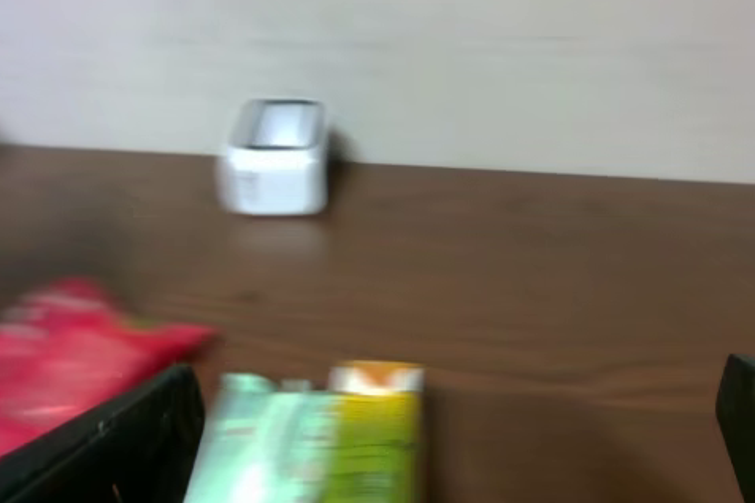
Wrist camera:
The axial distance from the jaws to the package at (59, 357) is 15.4 centimeters.
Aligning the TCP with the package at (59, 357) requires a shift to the left.
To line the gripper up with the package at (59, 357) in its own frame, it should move 22.0 centimeters to the left and 11.8 centimeters down.
